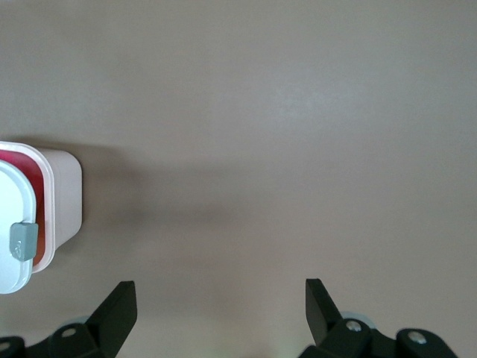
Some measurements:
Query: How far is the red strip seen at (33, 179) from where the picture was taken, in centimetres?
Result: Roughly 48.2 cm.
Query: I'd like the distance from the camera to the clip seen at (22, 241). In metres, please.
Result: Roughly 0.459 m.
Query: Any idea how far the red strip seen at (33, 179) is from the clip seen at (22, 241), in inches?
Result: Roughly 4.0 in.
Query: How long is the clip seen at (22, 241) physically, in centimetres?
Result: Roughly 6.5 cm.
